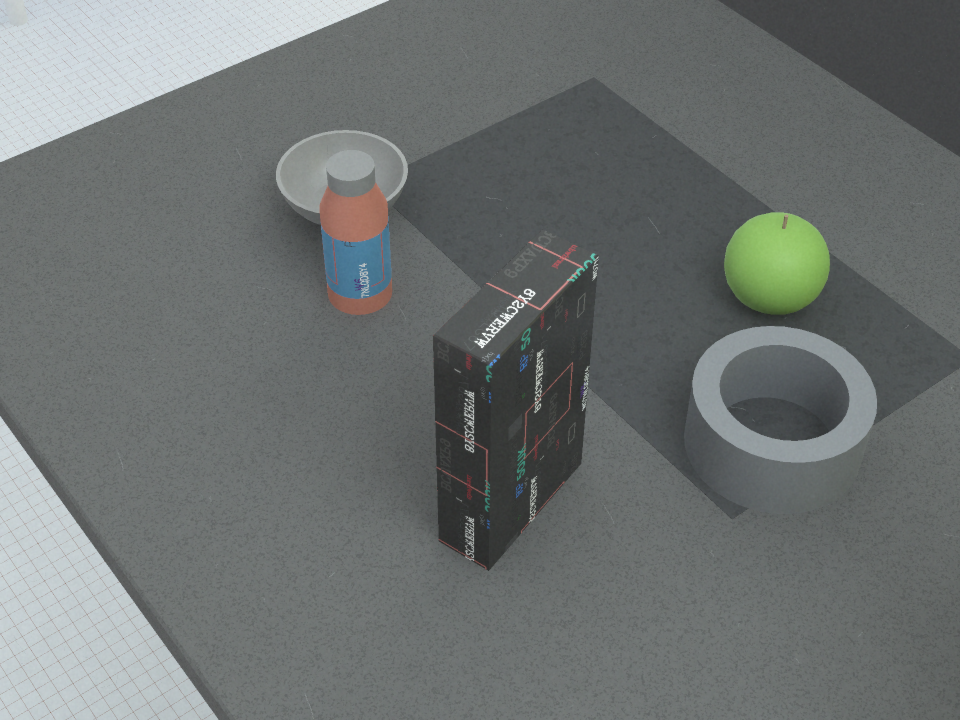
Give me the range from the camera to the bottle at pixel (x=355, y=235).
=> Around 36.7 in.
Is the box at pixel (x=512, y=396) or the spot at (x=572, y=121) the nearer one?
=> Pretty sure it's the box at pixel (x=512, y=396).
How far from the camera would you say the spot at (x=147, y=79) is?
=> I'd say 85.6 in.
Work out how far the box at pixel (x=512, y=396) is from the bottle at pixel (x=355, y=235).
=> Around 8.7 in.
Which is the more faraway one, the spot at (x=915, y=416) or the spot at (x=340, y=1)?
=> The spot at (x=340, y=1) is further away.
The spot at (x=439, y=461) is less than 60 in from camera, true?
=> yes
